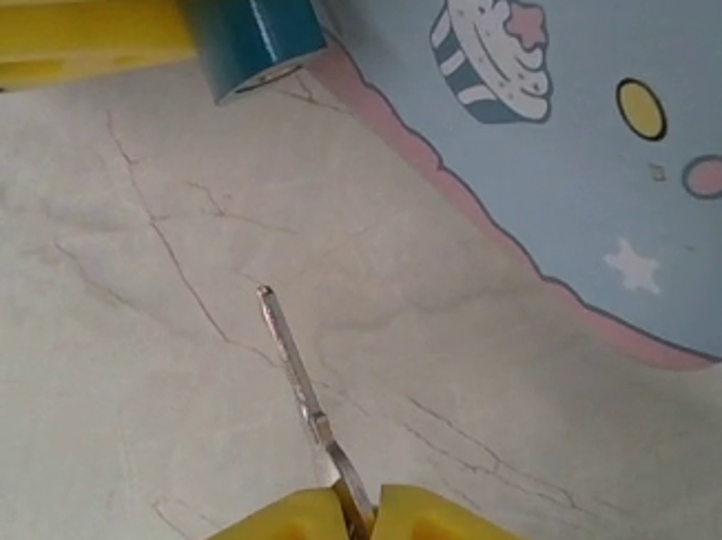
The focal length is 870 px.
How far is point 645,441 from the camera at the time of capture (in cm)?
14.1

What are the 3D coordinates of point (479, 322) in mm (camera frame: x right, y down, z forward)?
(20, 9, 152)

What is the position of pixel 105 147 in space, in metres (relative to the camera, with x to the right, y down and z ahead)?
(-0.054, -0.026, 0.181)

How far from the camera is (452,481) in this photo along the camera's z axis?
145 mm

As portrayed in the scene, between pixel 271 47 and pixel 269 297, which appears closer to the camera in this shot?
pixel 271 47

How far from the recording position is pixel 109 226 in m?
0.174

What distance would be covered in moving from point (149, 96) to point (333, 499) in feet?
0.389

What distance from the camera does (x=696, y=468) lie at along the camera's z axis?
13.8 centimetres

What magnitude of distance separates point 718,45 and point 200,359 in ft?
0.370

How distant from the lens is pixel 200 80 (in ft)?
0.595

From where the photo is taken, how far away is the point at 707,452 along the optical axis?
0.454 ft

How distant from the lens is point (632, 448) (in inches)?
5.54

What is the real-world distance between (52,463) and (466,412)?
7.6 centimetres

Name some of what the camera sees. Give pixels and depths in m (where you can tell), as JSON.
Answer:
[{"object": "key", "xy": [306, 383], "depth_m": 0.152}, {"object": "cartoon tin", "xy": [687, 78]}]

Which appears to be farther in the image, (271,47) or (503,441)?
(503,441)

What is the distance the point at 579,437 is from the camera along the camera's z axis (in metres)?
0.143

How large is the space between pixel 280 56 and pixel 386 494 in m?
0.048
